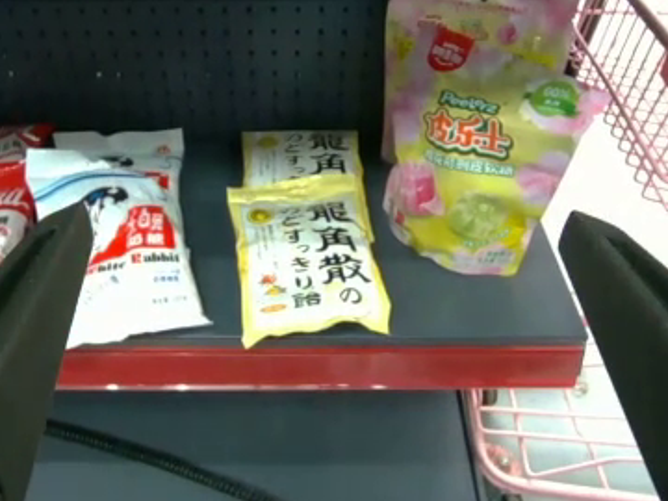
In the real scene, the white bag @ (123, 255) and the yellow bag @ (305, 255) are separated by 15.8 cm, point to point.
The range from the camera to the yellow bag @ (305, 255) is 55.0 cm.
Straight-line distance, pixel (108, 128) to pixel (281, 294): 32.1 cm.
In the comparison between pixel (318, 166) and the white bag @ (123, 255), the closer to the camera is the white bag @ (123, 255).
